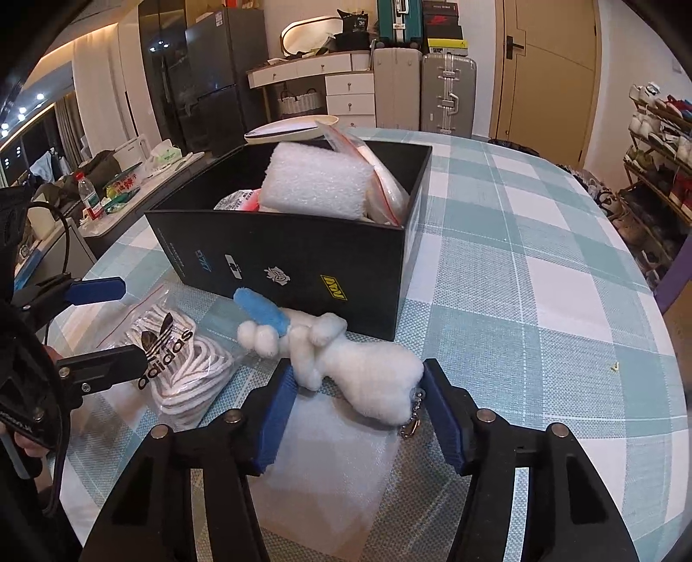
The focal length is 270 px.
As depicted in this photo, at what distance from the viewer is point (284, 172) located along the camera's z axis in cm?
8.2

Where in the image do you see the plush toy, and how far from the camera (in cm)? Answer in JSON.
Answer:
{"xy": [363, 376], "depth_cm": 10.7}

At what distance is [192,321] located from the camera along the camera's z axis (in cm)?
13.4

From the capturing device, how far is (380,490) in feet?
0.312

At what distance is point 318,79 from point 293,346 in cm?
231.6

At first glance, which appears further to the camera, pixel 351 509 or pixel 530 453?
pixel 351 509

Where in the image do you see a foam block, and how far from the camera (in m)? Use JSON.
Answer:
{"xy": [316, 182], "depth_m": 0.084}

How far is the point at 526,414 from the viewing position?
110mm

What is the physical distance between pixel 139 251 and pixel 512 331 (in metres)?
0.377

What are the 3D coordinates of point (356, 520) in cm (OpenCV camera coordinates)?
(-0.1, 9.6, 8.5)

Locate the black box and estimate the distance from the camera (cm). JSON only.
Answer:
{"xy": [303, 268], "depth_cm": 12.3}

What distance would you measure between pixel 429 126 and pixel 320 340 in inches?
71.57

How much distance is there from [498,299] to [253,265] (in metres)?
0.155

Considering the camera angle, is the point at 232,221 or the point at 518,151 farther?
the point at 518,151

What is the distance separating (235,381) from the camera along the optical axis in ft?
0.435

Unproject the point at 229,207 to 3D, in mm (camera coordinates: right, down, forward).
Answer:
(-89, -63, 159)

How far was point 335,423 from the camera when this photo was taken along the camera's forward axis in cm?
11.8

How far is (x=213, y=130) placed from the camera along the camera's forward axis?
1753 millimetres

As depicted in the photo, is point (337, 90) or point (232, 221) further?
point (337, 90)

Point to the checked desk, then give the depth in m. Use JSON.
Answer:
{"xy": [541, 268], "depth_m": 0.181}

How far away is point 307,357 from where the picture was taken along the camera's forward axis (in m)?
0.113
